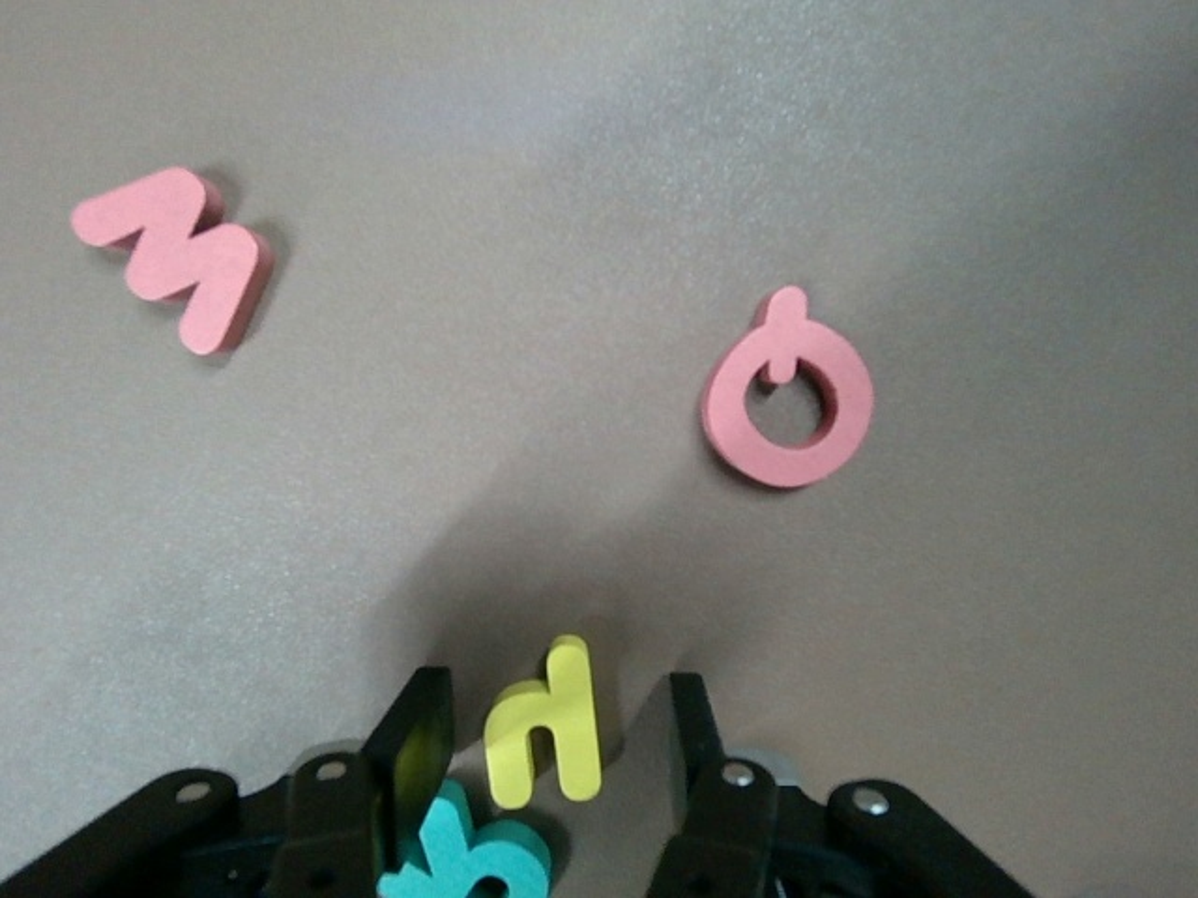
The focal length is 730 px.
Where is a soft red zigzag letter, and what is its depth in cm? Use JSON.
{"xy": [152, 216], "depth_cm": 13.6}
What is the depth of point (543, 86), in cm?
14.2
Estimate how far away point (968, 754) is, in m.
0.159
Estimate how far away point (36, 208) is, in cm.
14.2
